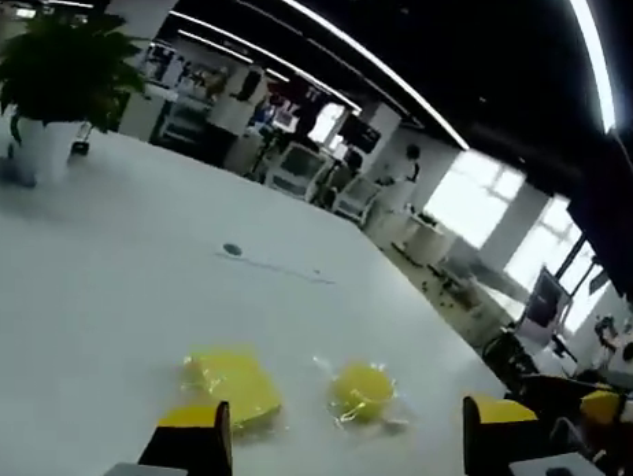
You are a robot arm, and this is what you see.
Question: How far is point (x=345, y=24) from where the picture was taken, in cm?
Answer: Looks like 333.5 cm.

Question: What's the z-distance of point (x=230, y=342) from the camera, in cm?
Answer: I'd say 35.2 cm.

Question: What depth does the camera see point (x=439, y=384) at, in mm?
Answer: Roughly 494 mm.

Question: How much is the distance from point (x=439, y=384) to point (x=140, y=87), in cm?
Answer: My estimate is 88.0 cm.

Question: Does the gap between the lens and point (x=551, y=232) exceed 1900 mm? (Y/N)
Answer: Y

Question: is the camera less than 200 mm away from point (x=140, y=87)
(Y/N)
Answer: N

